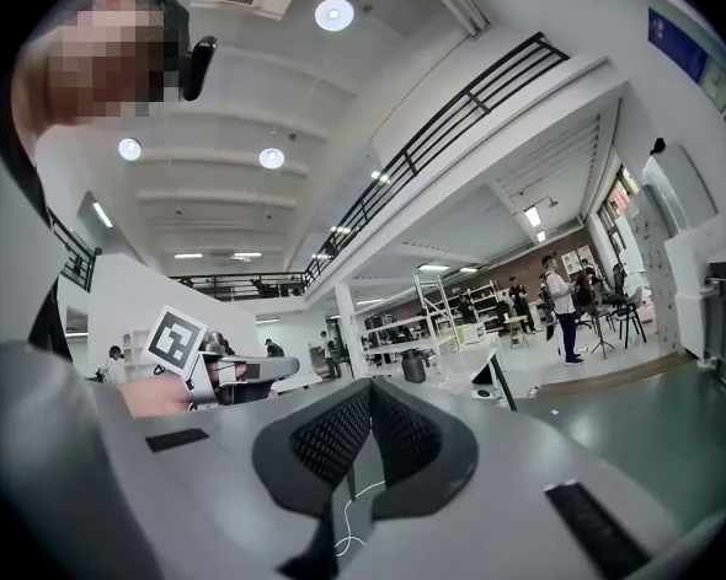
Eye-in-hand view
Distance from camera to the surface at <235, 198> minus distance to the surface at <399, 156>: what is it in m? Answer in JSON.
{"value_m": 2.31}
Guess how far the surface at <295, 132> is from the lens. In m, please. Answer in JSON.
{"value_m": 3.68}
What's the camera depth reading for the surface at <243, 162> in m? Answer in JSON.
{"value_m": 3.90}
What's the camera's distance to the surface at <380, 116> in m? Answer in JSON.
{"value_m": 2.71}
